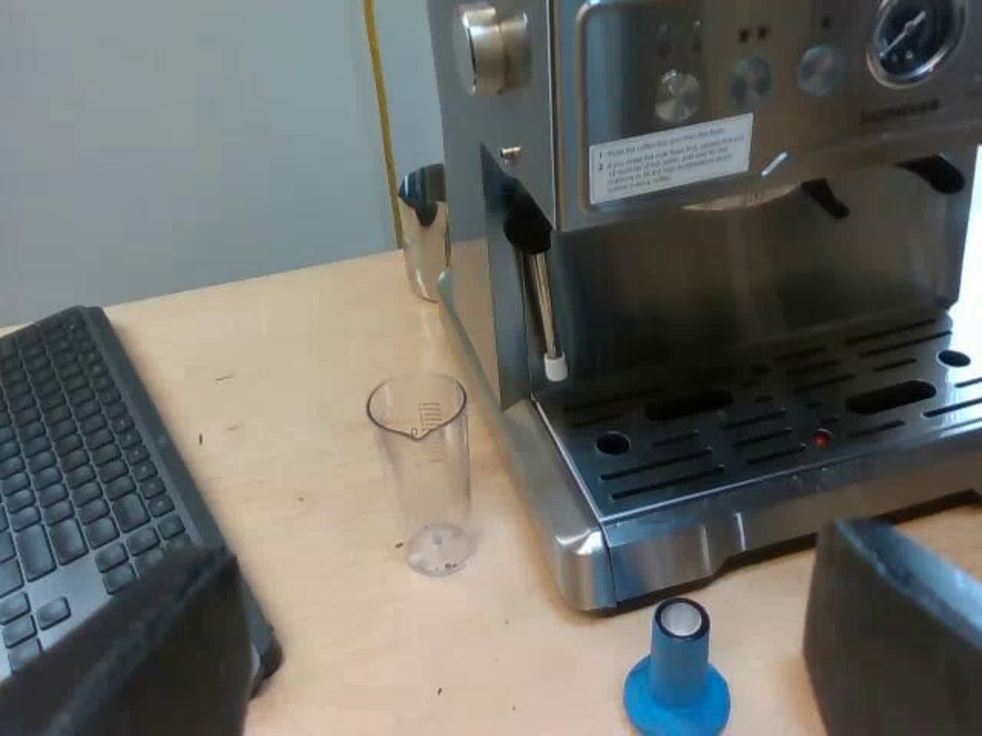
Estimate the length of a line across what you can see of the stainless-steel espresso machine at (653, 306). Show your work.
True size ≈ 33.6 cm
Opposite edges: (448, 306), (952, 306)
Size in pixels = 952 - 448 = 504 px
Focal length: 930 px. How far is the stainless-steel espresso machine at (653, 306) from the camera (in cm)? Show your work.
Distance from the camera = focal length × true size / size in pixels = 930 × 33.6 / 504 = 62.0 cm
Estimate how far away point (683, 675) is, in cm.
41.2
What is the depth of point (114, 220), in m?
1.36
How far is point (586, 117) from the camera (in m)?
0.35
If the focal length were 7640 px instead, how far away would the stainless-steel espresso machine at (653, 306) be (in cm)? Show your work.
Distance from the camera = focal length × true size / size in pixels = 7640 × 33.6 / 504 = 509.3 cm
